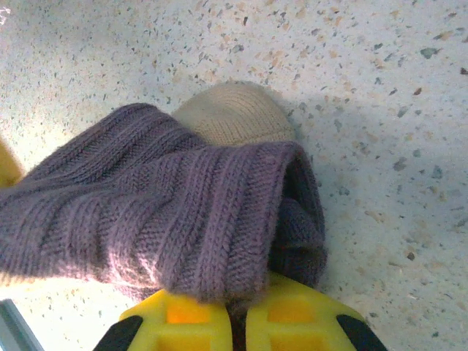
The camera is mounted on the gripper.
The left/right gap between the gripper fingers and the purple ribbed knit socks near (x=161, y=219) measures 1.9 cm to the left.
